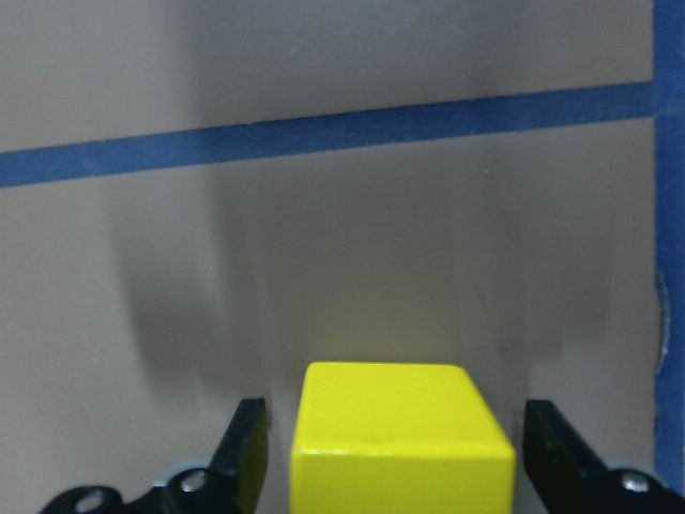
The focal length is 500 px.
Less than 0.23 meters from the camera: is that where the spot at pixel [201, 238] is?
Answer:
Yes.
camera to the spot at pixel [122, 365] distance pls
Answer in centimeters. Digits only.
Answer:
16.5
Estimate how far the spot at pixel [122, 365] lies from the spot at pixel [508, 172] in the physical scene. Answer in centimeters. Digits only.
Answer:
13.8
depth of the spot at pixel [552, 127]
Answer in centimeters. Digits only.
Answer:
15.0
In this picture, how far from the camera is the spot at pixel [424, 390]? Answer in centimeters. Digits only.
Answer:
14.3
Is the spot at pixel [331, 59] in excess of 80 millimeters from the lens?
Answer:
Yes.
